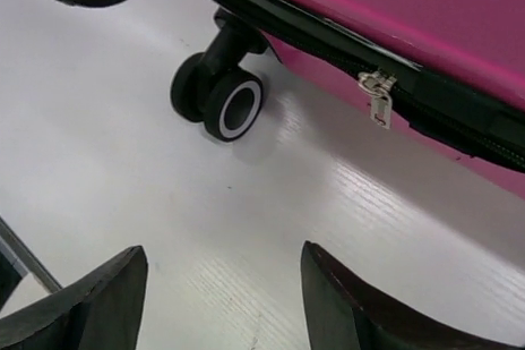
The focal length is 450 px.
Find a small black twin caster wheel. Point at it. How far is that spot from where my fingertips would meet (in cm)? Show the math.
Where the fingertips would meet: at (222, 253), depth ≈ 14.9 cm
Small black twin caster wheel: at (217, 94), depth ≈ 30.2 cm
Ahead = object depth − fingertip depth = 30.2 − 14.9 = 15.3 cm
Right of the fingertips ≈ -0.8 cm
Down from the fingertips ≈ -8.7 cm
Total distance = √(ahead² + right² + down²) = √(15.3² + (-0.8)² + (-8.7)²) = 17.6 cm
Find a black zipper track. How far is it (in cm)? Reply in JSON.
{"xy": [250, 13], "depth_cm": 20.1}
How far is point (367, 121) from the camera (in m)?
0.32
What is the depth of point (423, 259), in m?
0.29
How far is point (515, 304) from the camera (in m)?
0.26
